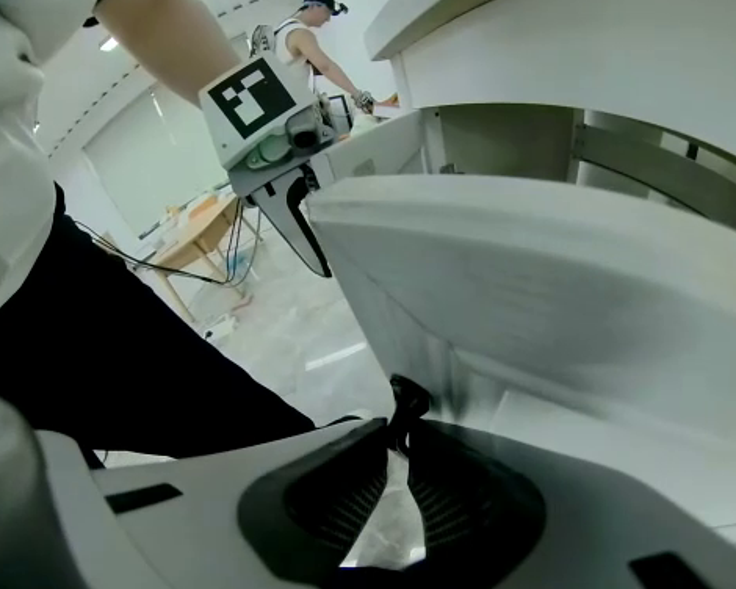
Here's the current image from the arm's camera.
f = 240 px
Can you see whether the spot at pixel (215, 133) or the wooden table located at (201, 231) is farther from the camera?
The wooden table located at (201, 231).

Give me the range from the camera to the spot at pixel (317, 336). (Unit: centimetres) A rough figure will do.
99 centimetres.

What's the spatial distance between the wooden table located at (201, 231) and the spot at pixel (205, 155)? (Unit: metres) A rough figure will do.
Roughly 3.12 metres.

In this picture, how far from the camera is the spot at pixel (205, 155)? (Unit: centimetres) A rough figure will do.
Around 311 centimetres.

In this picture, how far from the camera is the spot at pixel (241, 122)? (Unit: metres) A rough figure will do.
It's roughly 0.16 metres from the lens.

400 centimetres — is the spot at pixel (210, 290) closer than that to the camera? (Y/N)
Y

